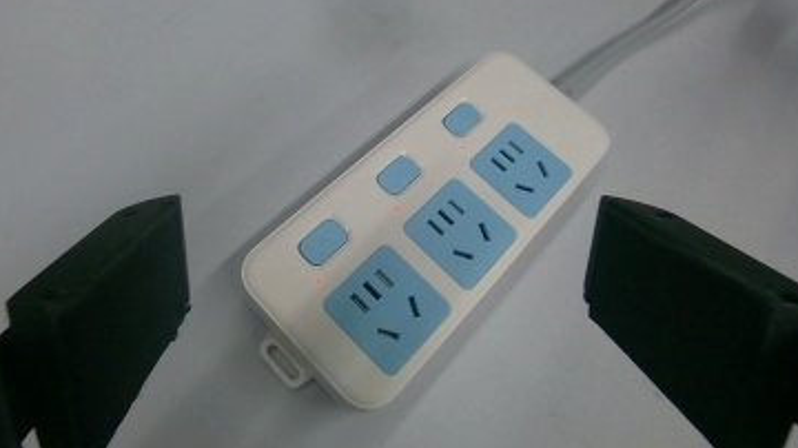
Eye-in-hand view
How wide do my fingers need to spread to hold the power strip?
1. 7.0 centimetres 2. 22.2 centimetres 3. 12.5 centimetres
1

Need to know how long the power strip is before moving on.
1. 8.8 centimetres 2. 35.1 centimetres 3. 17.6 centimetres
3

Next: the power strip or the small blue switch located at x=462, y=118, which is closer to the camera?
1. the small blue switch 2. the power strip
2

